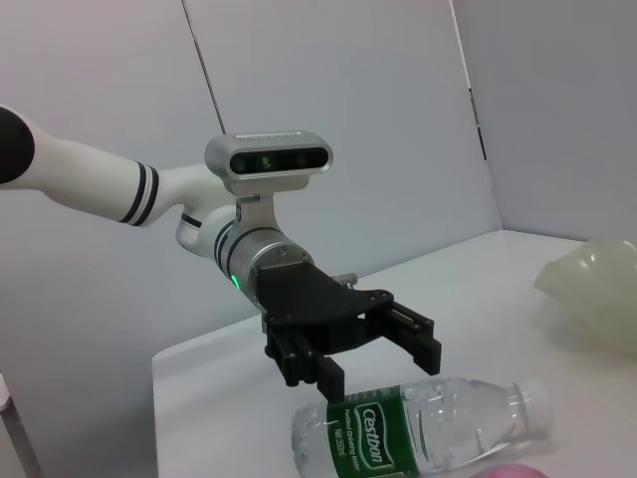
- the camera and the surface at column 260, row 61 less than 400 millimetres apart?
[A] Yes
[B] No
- [B]
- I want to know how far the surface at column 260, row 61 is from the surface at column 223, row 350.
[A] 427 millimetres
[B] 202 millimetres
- [A]
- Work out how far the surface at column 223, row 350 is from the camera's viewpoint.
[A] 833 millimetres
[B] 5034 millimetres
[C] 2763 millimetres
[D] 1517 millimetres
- [A]
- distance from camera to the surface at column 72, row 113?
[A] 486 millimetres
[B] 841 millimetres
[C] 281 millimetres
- [B]
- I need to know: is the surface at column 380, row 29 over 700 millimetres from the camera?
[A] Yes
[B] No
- [A]
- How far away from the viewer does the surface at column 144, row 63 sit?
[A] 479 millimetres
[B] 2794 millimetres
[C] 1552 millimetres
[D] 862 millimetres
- [D]
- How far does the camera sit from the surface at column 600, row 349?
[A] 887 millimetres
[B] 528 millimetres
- [B]
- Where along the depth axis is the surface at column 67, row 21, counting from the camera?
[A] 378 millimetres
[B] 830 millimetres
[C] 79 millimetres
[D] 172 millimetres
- [B]
